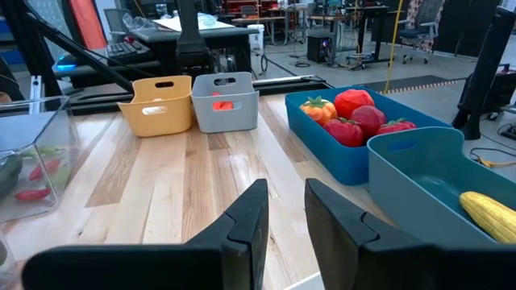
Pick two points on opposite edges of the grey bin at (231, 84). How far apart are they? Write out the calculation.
Actual size ≈ 12.5 cm
Edge pixels: (194, 104), (257, 99)
Size in pixels = √((257 − 194)² + (104 − 99)²) = 63 px
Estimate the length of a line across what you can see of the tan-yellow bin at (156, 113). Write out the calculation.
Actual size ≈ 13.5 cm
Edge pixels: (120, 109), (191, 103)
Size in pixels = √((191 − 120)² + (109 − 103)²) = 71 px
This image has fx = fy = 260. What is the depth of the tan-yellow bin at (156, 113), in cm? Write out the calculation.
Distance from the camera = focal length × actual size / size in pixels = 260 × 13.5 / 71 = 49.4 cm
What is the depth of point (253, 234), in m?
0.066
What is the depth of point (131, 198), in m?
0.369
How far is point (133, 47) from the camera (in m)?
1.033
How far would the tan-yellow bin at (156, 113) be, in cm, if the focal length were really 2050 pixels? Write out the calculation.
Distance from the camera = focal length × actual size / size in pixels = 2050 × 13.5 / 71 = 389.8 cm
